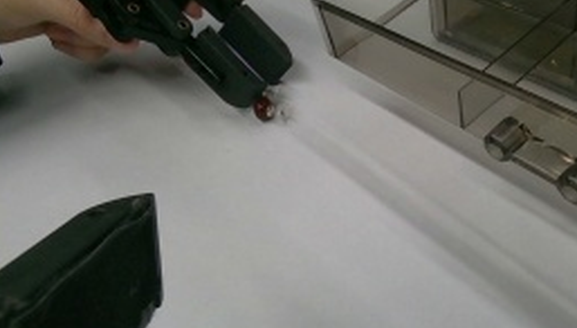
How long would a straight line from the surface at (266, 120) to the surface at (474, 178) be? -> approximately 111 mm
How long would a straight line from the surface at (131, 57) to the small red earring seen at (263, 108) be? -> approximately 141 mm
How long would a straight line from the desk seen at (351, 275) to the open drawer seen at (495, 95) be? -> approximately 83 mm
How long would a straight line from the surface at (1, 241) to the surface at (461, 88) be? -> approximately 229 mm
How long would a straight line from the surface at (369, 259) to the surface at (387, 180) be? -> approximately 38 mm
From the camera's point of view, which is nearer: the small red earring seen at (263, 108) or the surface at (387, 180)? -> the surface at (387, 180)
